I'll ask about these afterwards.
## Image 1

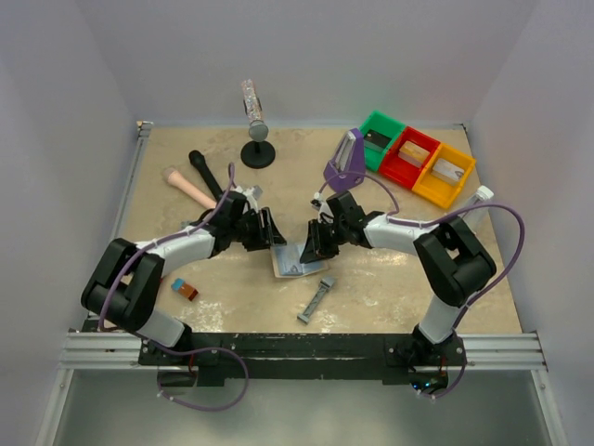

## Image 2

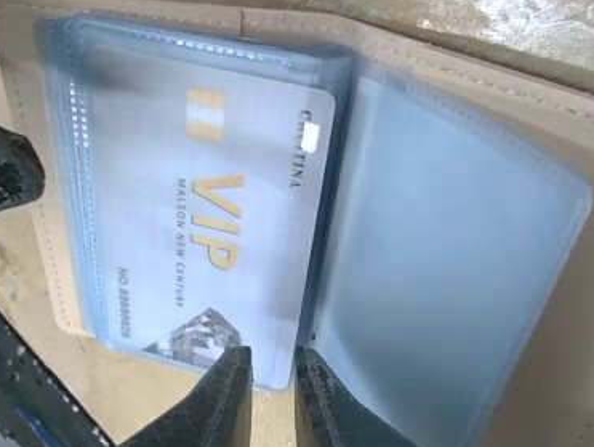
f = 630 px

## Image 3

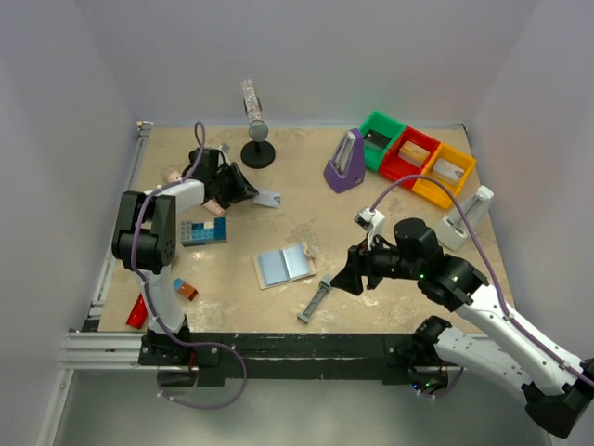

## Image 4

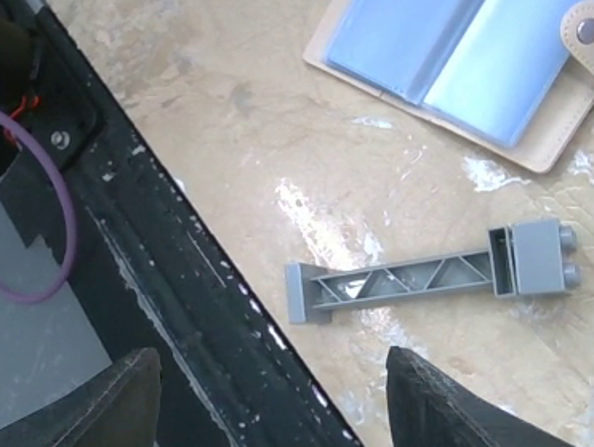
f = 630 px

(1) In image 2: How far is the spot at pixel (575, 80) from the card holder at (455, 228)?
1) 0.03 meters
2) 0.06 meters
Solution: 1
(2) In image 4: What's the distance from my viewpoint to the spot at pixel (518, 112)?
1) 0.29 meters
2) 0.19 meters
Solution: 1
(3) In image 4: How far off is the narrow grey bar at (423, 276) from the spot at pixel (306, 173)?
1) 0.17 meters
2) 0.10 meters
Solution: 2
